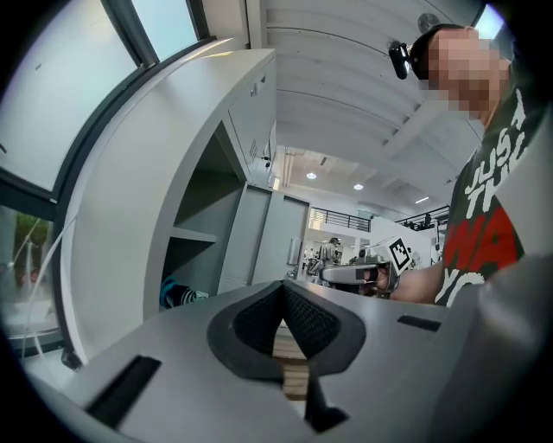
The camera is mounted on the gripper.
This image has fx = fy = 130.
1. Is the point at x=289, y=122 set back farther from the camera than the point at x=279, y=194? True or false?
True.
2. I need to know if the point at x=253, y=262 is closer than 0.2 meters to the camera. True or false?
False.
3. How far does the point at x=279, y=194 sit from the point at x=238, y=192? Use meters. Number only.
0.142
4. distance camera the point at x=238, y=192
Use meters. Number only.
0.434
